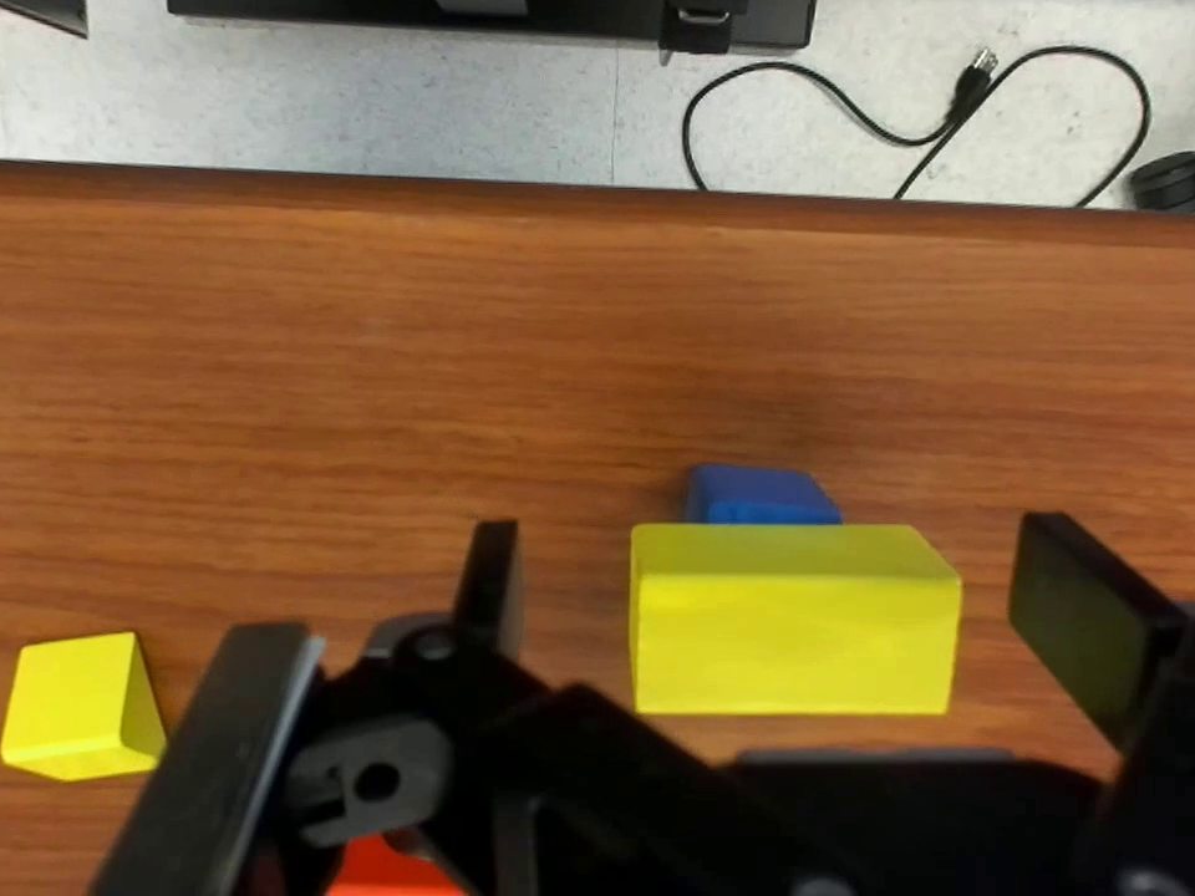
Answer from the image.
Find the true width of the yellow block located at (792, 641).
about 3.4 cm
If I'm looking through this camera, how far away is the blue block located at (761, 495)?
about 20.4 cm
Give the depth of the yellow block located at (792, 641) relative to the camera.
about 15.6 cm
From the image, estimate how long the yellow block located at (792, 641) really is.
about 5.6 cm
